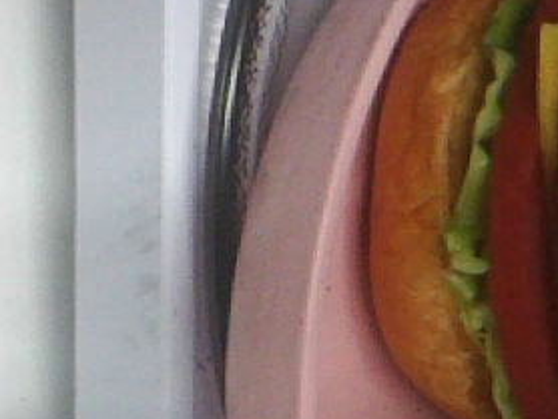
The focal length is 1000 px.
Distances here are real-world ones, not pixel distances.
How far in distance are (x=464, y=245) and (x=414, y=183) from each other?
0.01 metres

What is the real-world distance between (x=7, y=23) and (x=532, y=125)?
0.10 metres

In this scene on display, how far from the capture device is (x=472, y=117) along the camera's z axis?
0.557 ft

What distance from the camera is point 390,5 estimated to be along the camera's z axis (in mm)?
151

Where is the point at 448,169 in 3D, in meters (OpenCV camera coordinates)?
(0.028, -0.007, 0.172)

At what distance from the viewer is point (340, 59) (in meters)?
0.16

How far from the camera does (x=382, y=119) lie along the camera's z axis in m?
0.19

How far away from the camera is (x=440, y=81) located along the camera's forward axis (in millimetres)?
174

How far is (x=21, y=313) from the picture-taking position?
0.20m

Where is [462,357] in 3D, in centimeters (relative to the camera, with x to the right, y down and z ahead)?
(3.2, 2.6, 18.0)

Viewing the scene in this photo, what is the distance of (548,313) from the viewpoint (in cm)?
16.7

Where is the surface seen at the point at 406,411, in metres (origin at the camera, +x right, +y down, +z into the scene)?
(0.026, 0.042, 0.210)

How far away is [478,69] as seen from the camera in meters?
0.17

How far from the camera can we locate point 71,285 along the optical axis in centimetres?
21.3

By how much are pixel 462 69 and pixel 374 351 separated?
6.0cm

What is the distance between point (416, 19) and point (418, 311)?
0.05m
